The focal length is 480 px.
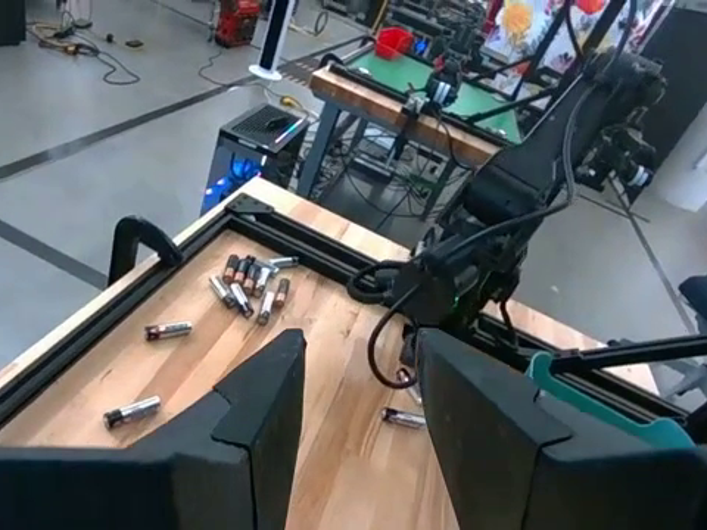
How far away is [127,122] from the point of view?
2632 mm

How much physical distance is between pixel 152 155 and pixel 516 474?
8.863 feet

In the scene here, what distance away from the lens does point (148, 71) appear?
3317 mm

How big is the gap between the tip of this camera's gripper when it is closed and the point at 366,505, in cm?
39.4

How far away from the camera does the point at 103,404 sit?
0.42 metres

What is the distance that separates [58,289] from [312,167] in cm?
99.0

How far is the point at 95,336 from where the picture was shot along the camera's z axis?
46.6 centimetres

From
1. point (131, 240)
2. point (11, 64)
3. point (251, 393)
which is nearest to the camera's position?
point (251, 393)

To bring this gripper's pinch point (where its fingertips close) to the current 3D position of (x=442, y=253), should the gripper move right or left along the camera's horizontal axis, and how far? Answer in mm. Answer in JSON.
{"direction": "right", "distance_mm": 78}

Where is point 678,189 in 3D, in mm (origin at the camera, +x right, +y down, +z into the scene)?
(3111, -728, 4751)

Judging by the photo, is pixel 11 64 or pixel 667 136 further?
pixel 667 136

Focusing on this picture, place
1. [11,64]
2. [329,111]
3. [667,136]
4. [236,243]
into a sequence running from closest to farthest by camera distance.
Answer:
[236,243], [329,111], [11,64], [667,136]

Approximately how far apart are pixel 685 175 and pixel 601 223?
1360mm

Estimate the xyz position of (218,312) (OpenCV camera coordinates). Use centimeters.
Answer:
(-16.4, 5.8, 56.8)

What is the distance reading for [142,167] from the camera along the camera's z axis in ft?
7.68

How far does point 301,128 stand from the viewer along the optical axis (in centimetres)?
201.8

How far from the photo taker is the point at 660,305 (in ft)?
10.40

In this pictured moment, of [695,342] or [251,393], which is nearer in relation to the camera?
[251,393]

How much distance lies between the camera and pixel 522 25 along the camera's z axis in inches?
135.16

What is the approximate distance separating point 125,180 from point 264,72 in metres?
2.23

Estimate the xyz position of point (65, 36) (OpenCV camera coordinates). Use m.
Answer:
(-2.054, -1.634, 3.260)

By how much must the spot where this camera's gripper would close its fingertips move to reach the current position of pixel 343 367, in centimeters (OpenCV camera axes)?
(-1.6, 10.4, 46.6)

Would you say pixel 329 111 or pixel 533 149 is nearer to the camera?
pixel 533 149

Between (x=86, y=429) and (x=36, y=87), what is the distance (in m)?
2.92

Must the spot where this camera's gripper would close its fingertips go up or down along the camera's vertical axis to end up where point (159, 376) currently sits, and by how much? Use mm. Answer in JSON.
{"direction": "down", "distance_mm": 93}

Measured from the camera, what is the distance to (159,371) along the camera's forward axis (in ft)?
1.55

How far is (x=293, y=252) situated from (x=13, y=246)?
1.47m
